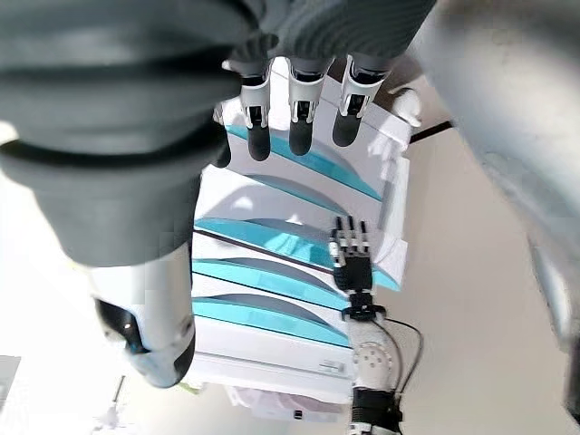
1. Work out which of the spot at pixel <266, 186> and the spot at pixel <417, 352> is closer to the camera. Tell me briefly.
I'd say the spot at pixel <266, 186>.
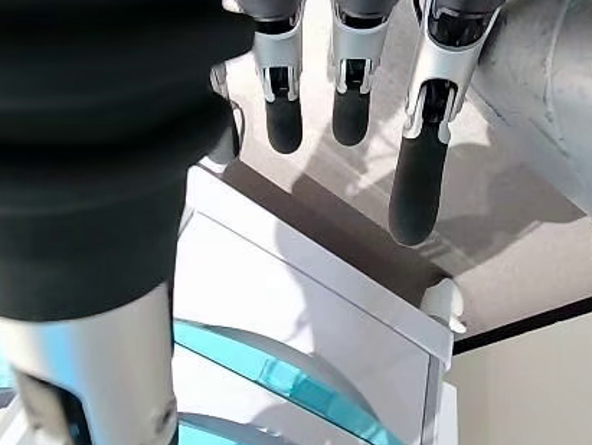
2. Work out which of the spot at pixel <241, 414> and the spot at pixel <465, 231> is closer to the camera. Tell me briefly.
I'd say the spot at pixel <241, 414>.
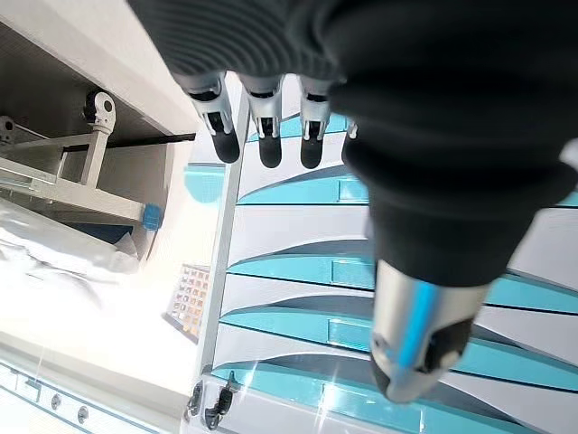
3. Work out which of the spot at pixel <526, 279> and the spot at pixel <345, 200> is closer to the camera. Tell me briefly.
I'd say the spot at pixel <526, 279>.
